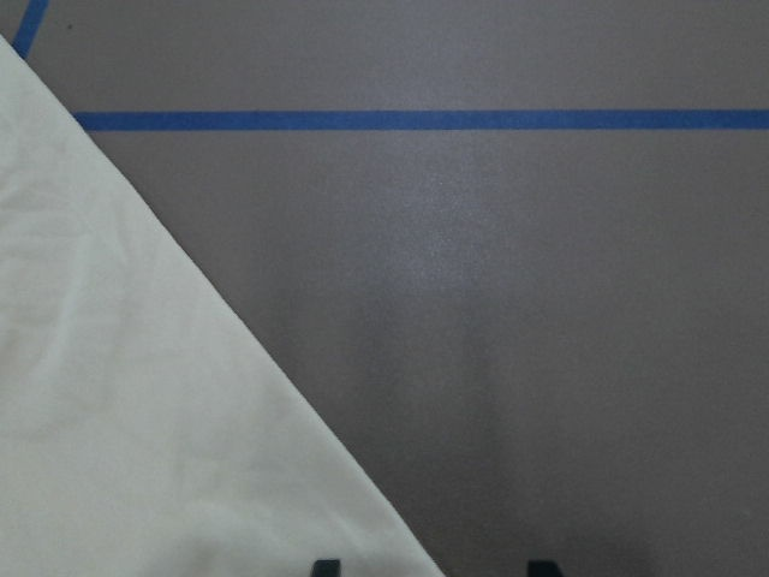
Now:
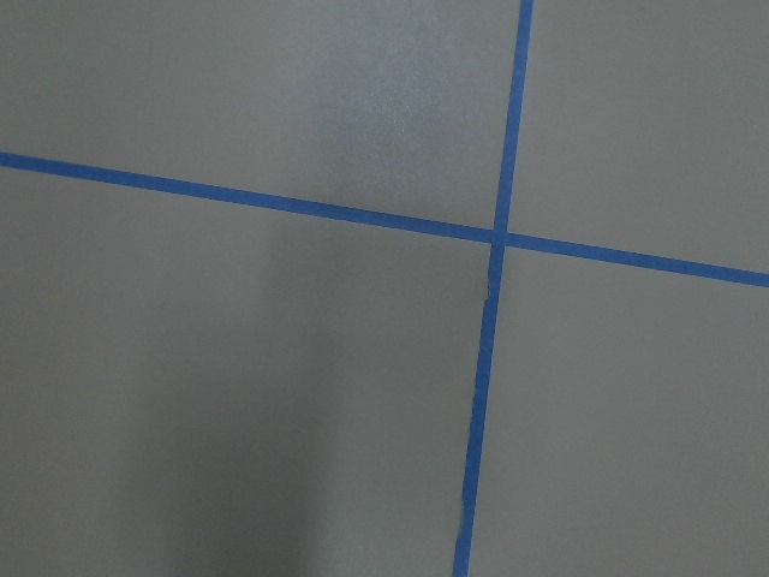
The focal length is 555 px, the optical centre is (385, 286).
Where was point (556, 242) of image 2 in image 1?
out of view
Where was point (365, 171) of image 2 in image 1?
[675, 60]
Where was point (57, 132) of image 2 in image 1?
[180, 75]
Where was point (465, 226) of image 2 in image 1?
out of view
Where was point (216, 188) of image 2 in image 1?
[444, 113]
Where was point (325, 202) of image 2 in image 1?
[627, 109]
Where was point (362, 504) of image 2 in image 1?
out of view
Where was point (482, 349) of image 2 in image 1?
out of view
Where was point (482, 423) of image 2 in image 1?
out of view
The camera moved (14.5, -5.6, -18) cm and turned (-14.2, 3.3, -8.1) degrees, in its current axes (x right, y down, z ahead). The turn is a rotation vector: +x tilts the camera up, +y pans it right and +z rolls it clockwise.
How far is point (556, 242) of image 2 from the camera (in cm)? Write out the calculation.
Match in image 1: out of view, so can't triangulate
Depth ~ 40.3 cm
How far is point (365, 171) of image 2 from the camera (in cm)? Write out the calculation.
Match in image 1: (675, 60)
Lens distortion: small
With the camera's turn undone = (675, 60) rotated by (14.2, -3.3, 8.1) degrees = (713, -62)
Parallax in x = 713 - 365 = 348 px
Pixels from centre = 713 - 385 = 328 px
Depth = (focal length * move right - pixels from centre * move ahead) / parallax = (555 * 14.5 - 328 * (-18)) / 348 = (8047.5 - (-5904)) / 348 = 13951.5 / 348 = 40.1 cm
